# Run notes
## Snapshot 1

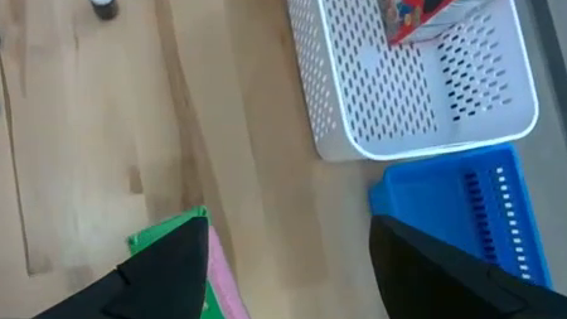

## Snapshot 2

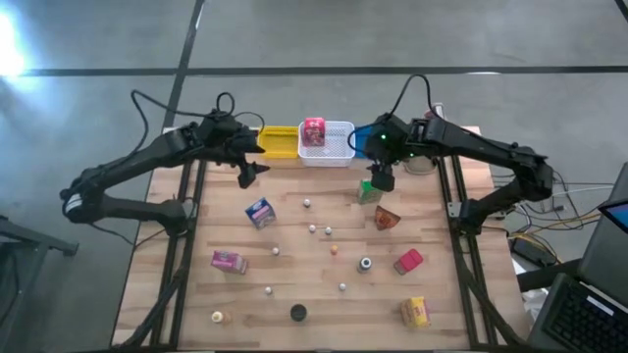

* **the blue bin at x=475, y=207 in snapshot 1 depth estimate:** 36 cm
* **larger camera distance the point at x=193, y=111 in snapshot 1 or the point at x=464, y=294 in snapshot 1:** the point at x=193, y=111 in snapshot 1
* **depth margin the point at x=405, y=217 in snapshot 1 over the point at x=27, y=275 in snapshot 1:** 8 cm
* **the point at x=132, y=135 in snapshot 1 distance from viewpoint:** 31 cm
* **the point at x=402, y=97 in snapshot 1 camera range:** 37 cm
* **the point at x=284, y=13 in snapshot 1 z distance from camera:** 35 cm
